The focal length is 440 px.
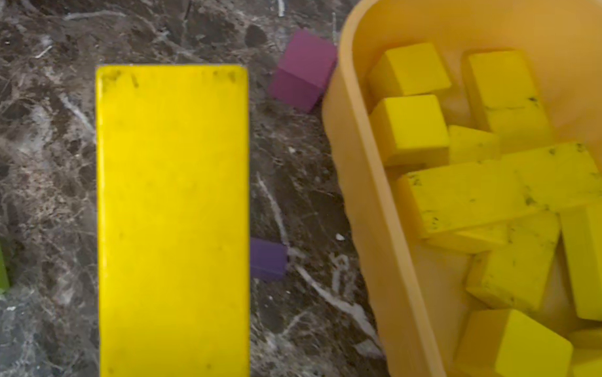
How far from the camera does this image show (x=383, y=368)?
259mm

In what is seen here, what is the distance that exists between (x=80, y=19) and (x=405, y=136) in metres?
0.213

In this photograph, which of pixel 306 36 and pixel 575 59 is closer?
pixel 306 36

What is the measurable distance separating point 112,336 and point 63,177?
0.609 ft

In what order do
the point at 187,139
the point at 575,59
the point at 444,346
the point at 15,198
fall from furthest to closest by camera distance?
the point at 575,59
the point at 444,346
the point at 15,198
the point at 187,139

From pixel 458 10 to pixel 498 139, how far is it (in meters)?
0.071

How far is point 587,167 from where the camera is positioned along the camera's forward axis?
26.3cm

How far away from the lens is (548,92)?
0.321 m

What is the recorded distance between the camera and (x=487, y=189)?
9.83 inches

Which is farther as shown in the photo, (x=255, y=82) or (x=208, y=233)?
(x=255, y=82)

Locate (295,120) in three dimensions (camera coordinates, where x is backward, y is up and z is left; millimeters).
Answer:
(-286, 40, 5)

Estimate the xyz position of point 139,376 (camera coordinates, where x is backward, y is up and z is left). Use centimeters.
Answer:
(-8.1, -3.3, 3.0)

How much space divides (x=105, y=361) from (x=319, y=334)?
0.183 m

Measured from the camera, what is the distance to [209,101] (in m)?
0.081

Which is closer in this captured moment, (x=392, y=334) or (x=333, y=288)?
(x=392, y=334)

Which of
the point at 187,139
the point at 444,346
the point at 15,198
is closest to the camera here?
the point at 187,139

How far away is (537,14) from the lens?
0.960 feet

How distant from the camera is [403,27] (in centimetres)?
27.7

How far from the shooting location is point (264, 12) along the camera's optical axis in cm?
30.4

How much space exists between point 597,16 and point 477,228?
0.428 feet

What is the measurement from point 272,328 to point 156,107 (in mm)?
187

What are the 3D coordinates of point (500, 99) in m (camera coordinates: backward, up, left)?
(-0.300, 0.050, -0.111)

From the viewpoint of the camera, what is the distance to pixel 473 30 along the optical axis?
0.979 ft
